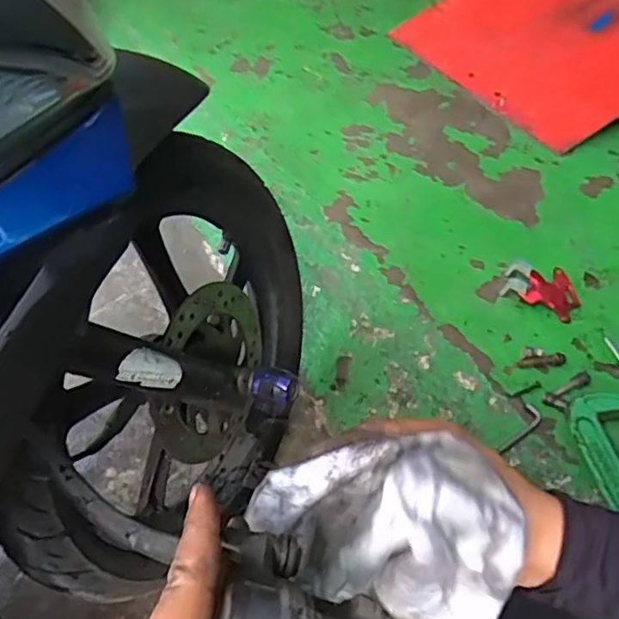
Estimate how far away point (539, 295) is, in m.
0.96
